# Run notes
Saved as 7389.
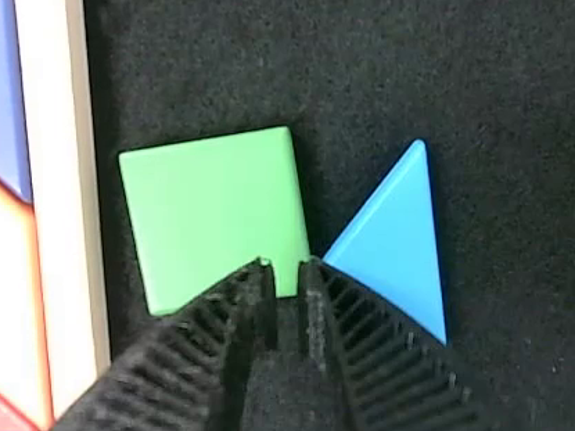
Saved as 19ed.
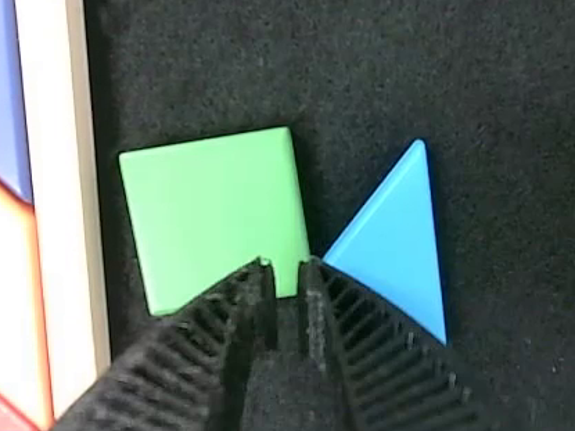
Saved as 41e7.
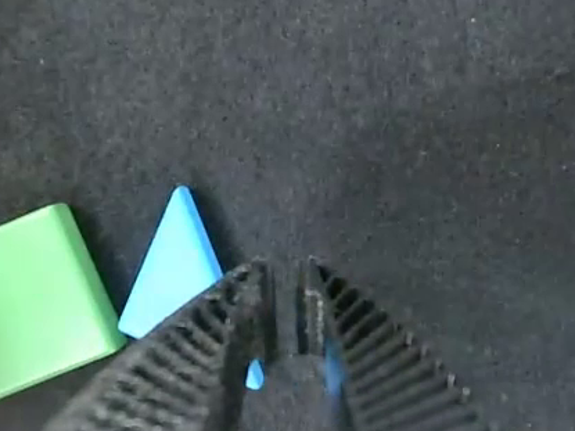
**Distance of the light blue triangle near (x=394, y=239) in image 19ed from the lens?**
13.4 cm

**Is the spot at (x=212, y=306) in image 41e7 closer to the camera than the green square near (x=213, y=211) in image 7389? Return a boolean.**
true

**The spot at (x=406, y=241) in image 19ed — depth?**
13.4 cm

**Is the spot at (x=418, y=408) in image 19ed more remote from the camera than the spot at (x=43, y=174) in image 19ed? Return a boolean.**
false

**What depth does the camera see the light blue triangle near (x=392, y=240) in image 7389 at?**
13.4 cm

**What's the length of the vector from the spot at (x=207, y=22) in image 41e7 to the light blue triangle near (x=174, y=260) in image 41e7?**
5.4 cm

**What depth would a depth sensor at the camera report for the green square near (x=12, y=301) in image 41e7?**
14.7 cm

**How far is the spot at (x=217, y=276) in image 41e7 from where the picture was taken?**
14.3 cm

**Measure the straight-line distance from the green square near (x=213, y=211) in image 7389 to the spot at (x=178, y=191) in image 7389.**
0.9 cm

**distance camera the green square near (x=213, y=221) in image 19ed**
13.7 cm

